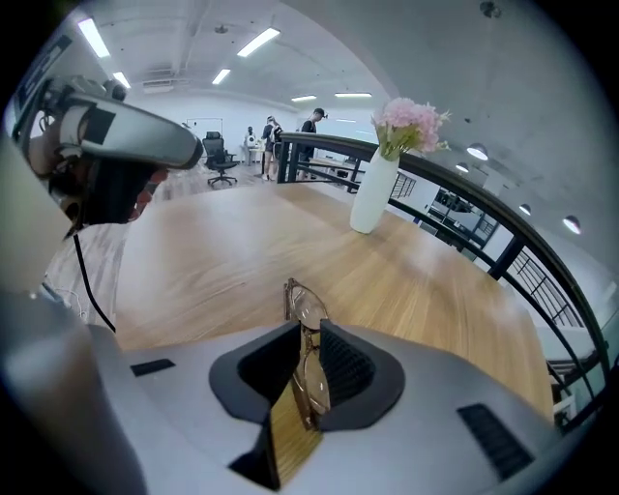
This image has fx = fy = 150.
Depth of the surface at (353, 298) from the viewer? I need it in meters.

0.189m

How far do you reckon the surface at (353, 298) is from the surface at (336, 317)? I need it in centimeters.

4.2cm

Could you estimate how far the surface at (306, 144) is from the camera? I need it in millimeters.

869mm

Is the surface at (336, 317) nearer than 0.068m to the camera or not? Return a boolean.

false

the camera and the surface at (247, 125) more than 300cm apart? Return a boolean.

true

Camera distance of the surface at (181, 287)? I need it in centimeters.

14.4cm

